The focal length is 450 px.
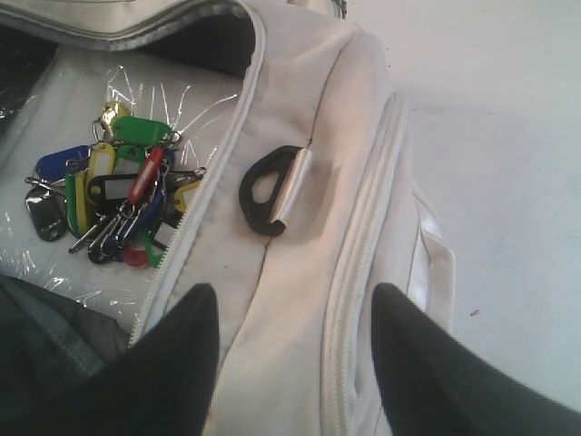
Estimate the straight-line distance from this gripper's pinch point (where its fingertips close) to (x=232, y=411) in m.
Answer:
0.08

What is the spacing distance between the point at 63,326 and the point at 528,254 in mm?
341

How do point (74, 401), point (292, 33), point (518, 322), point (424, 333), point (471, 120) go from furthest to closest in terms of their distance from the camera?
1. point (471, 120)
2. point (518, 322)
3. point (292, 33)
4. point (424, 333)
5. point (74, 401)

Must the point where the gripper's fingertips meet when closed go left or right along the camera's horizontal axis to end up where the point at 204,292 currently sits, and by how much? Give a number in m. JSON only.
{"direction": "left", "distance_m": 0.022}

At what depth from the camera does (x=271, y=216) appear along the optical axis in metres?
0.20

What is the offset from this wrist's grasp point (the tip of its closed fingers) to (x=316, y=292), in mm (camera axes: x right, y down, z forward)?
(10, 5, 67)

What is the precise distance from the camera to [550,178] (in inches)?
15.11

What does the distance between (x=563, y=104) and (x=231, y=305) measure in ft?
1.24

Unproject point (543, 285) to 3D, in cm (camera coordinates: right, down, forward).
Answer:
(19.5, 6.7, 34.7)

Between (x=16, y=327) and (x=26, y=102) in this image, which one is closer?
(x=16, y=327)

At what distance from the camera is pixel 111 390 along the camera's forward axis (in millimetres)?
70

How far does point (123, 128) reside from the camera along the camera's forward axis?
1.238 feet

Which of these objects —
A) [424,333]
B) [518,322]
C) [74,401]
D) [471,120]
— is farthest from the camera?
[471,120]

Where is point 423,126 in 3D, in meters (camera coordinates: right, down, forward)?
(0.125, -0.067, 0.417)

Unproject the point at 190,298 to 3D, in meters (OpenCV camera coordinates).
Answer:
(-0.023, 0.023, 0.104)

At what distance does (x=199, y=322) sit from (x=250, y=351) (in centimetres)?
9.1

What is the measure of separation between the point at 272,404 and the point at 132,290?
0.19 metres

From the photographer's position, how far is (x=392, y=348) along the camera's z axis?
3.73 inches

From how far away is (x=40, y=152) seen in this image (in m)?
0.39

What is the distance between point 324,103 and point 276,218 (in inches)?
2.71

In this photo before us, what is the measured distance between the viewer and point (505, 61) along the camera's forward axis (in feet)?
1.45

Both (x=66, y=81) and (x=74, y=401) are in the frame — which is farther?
(x=66, y=81)

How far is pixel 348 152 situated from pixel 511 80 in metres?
0.30

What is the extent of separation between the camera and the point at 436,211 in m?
0.38

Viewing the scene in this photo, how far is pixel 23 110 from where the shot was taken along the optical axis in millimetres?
401

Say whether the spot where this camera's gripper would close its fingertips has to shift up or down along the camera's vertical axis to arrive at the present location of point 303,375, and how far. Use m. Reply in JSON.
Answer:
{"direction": "down", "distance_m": 0.038}
